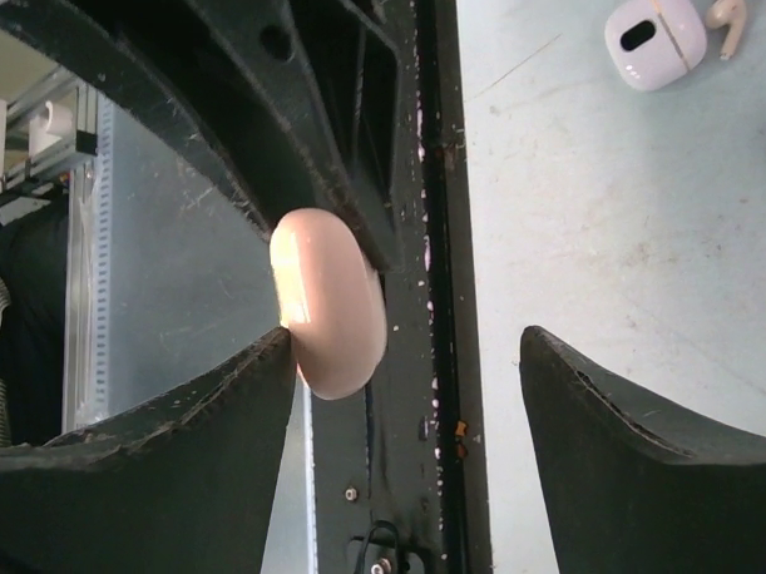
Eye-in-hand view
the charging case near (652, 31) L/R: right
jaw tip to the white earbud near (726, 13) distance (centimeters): 25.7
